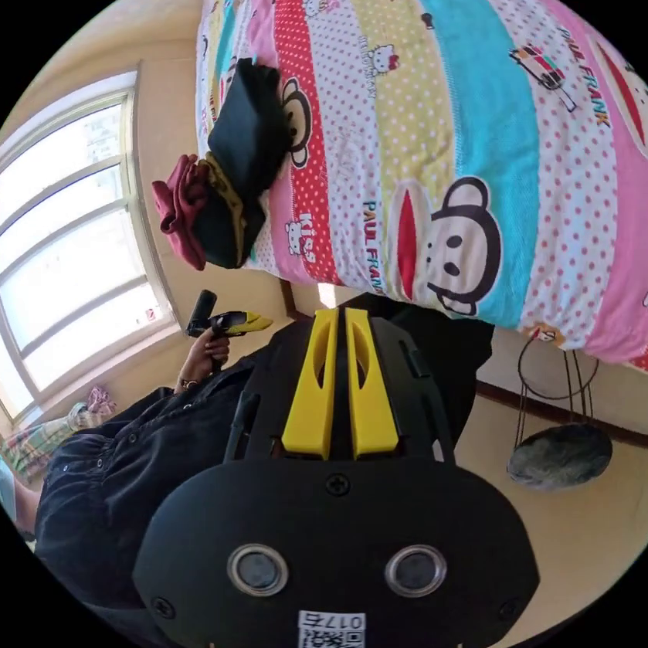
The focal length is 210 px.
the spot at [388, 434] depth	62 millimeters
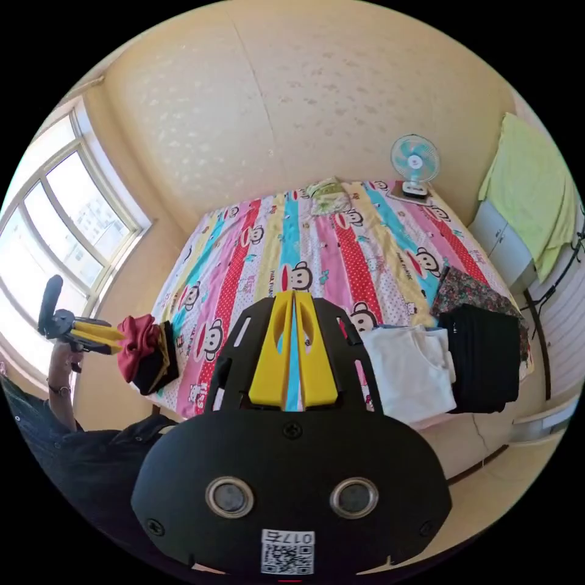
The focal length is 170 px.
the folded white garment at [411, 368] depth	414 millimeters
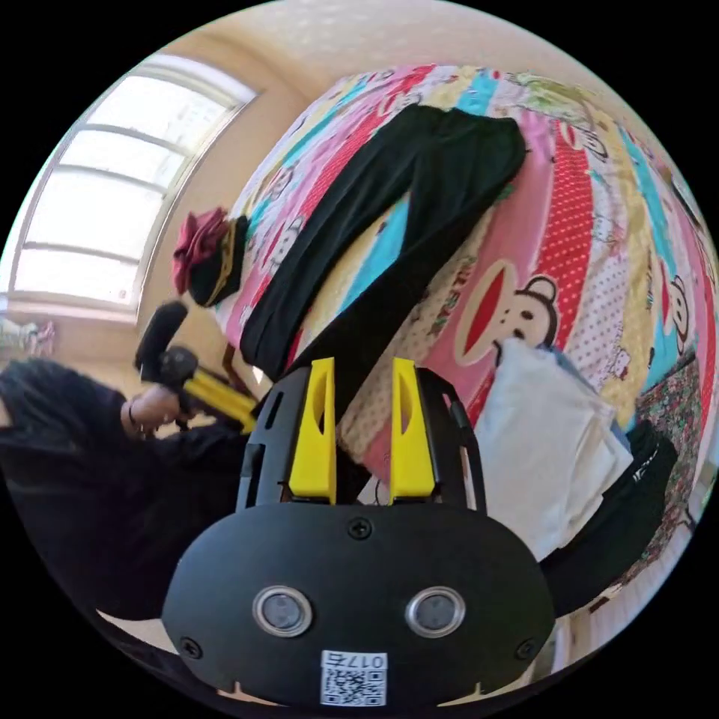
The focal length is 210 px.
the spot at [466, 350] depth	321 millimeters
